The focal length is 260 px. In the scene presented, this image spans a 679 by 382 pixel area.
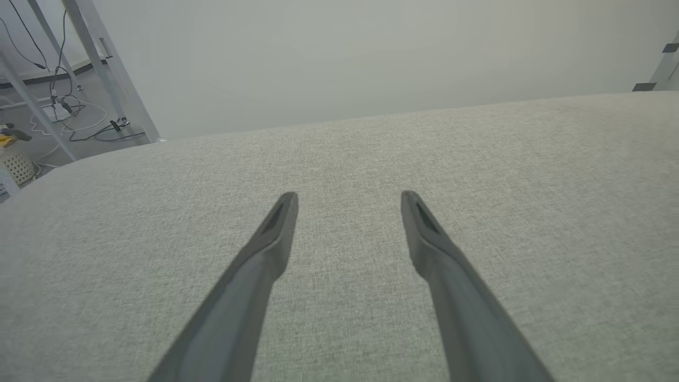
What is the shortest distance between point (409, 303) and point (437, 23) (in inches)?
19.89

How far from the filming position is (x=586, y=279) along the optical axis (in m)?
0.138

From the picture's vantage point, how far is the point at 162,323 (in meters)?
0.136

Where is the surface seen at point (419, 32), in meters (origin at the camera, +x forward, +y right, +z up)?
(0.473, 0.148, 0.276)

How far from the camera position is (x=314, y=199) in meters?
0.203

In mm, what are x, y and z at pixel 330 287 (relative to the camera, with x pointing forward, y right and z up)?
(146, -5, -61)

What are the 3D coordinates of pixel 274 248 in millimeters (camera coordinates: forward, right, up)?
(76, -19, -20)

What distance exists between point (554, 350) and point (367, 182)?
149mm

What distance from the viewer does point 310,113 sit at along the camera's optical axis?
55.9 centimetres

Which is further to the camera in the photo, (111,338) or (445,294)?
(111,338)

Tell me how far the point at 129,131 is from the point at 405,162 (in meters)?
1.489

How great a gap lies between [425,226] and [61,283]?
0.232 m

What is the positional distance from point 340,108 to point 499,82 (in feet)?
1.138

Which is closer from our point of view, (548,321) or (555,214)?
(548,321)

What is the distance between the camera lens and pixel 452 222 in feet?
0.577

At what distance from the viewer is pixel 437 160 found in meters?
0.233

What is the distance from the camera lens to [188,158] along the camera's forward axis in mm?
274

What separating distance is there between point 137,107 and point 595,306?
0.722m

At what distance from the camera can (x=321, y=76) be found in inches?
20.16

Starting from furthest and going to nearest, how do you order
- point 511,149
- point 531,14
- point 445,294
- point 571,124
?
point 531,14, point 571,124, point 511,149, point 445,294

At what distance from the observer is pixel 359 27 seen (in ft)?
1.512

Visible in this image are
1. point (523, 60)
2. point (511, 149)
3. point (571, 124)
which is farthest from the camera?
point (523, 60)

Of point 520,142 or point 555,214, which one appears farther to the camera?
point 520,142
